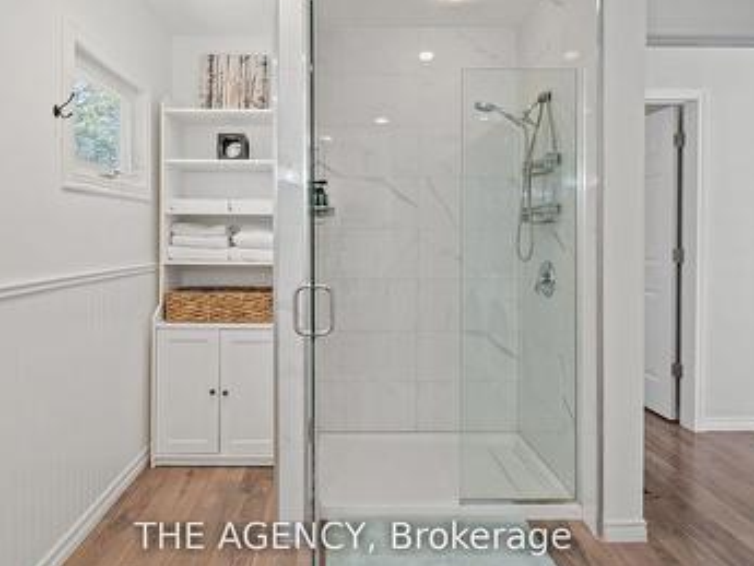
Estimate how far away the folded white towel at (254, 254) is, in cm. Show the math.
Edge pixels: (229, 254), (273, 256)
True size ≈ 24.3 cm
Size in pixels = √((273 − 229)² + (256 − 254)²) = 44 px
Focal length ≈ 650 px
Depth = focal length × true size ÷ size in pixels = 650 × 24.3 ÷ 44 = 359.0 cm
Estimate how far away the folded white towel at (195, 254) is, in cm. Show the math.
Edge pixels: (166, 253), (230, 255)
True size ≈ 35.6 cm
Size in pixels = √((230 − 166)² + (255 − 253)²) = 64 px
Depth = focal length × true size ÷ size in pixels = 650 × 35.6 ÷ 64 = 361.6 cm
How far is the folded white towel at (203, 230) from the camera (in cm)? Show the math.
Edge pixels: (170, 228), (229, 230)
True size ≈ 33.4 cm
Size in pixels = √((229 − 170)² + (230 − 228)²) = 59 px
Depth = focal length × true size ÷ size in pixels = 650 × 33.4 ÷ 59 = 368.0 cm
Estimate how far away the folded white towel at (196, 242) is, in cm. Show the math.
Edge pixels: (170, 241), (230, 242)
True size ≈ 33.6 cm
Size in pixels = √((230 − 170)² + (242 − 241)²) = 60 px
Depth = focal length × true size ÷ size in pixels = 650 × 33.6 ÷ 60 = 364.0 cm
